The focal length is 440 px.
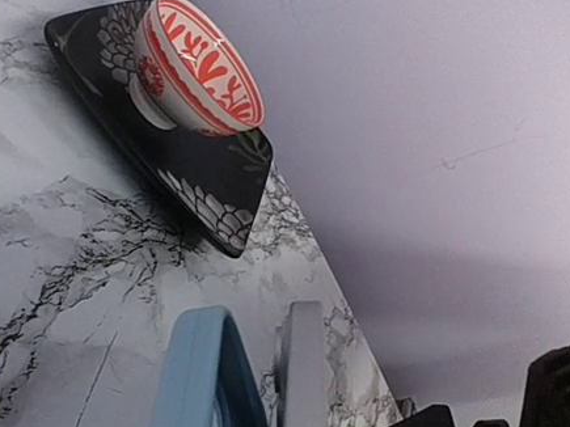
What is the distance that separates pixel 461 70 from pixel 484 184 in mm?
143

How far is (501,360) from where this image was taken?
0.532 metres

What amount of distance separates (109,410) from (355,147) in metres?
0.457

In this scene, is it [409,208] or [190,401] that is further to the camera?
[409,208]

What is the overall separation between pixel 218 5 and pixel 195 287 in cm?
46.9

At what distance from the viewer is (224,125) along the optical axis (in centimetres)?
27.2

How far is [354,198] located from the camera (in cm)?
56.8

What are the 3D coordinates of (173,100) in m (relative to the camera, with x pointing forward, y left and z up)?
(0.255, 0.066, 0.069)

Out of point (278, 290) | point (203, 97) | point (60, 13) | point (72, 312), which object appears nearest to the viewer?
point (72, 312)

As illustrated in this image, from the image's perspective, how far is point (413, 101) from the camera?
20.83 inches

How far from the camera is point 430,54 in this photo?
20.24 inches

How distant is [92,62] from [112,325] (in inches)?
6.92

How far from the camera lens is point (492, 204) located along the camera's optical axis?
51.6 centimetres

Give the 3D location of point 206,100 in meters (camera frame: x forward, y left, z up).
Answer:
(0.252, 0.045, 0.067)

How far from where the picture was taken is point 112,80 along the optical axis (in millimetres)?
276

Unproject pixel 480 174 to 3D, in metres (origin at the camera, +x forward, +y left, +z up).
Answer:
(0.516, -0.243, 0.052)

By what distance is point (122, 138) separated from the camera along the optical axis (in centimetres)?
24.5

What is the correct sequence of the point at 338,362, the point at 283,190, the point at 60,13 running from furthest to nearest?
the point at 283,190 > the point at 338,362 > the point at 60,13

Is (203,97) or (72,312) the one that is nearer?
(72,312)

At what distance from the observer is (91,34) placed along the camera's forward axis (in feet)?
0.879

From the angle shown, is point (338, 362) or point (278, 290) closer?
point (278, 290)

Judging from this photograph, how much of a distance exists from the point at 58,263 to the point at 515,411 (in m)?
0.616

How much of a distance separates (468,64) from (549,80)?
10.7 centimetres
